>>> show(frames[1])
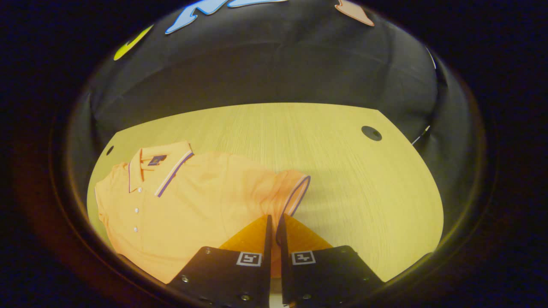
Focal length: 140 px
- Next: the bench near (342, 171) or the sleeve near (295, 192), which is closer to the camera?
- The sleeve
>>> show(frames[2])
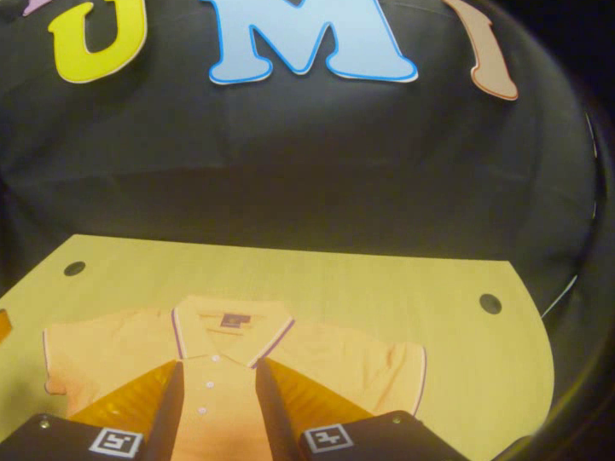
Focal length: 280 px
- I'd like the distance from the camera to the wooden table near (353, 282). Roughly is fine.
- ~444 mm
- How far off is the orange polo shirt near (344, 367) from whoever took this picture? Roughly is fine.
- ~289 mm
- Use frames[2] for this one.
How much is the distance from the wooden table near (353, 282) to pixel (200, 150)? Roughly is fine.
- ~373 mm
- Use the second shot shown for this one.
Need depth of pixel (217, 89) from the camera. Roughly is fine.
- ~404 mm
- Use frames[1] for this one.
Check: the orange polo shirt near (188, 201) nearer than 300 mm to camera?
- Yes
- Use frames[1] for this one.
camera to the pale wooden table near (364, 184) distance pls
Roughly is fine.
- ~151 mm
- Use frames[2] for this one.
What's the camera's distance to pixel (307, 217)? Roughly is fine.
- ~513 mm
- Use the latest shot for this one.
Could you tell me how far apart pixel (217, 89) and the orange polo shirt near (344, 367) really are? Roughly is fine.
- ~513 mm
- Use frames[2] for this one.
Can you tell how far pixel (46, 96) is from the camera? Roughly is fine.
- ~355 mm
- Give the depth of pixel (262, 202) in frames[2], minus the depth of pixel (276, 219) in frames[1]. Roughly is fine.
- 375 mm
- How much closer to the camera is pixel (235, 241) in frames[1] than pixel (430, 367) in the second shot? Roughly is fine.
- 209 mm
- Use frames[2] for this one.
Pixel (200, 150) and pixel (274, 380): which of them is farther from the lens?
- Pixel (200, 150)
